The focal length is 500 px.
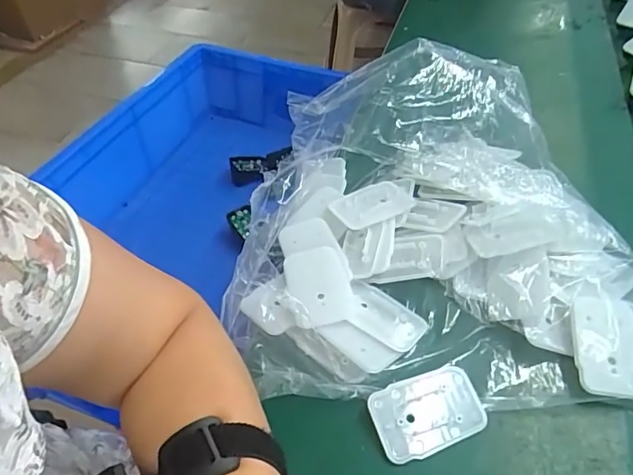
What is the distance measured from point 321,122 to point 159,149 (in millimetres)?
406

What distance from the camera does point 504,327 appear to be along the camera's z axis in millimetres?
348

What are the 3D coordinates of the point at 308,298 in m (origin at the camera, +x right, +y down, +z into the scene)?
(-0.006, 0.044, 0.358)

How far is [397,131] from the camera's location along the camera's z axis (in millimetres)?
415

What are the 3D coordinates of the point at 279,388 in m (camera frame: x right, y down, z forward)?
(-0.024, 0.099, 0.329)

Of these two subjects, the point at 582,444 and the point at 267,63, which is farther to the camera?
the point at 267,63

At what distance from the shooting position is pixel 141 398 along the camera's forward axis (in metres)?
0.285

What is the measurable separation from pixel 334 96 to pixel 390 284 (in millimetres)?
187

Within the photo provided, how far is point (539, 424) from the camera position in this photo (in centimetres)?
31.1

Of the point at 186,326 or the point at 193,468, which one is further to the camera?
the point at 186,326

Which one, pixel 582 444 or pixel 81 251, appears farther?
pixel 582 444

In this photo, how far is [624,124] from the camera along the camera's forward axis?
1.688 ft

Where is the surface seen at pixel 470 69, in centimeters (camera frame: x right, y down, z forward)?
(13.6, -14.8, 43.7)

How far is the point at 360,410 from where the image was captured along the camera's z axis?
1.057 feet

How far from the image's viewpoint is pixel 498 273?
0.358m

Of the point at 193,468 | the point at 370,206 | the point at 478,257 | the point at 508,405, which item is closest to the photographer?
the point at 193,468

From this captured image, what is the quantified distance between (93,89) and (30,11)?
1.039 feet

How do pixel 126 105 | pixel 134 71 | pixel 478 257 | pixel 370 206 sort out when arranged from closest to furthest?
pixel 478 257 < pixel 370 206 < pixel 126 105 < pixel 134 71

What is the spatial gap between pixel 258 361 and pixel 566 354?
8.17 inches

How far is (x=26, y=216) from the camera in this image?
21.6cm

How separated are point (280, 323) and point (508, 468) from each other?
0.555 ft

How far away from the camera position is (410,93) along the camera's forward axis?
1.388 ft

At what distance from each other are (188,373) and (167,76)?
631mm
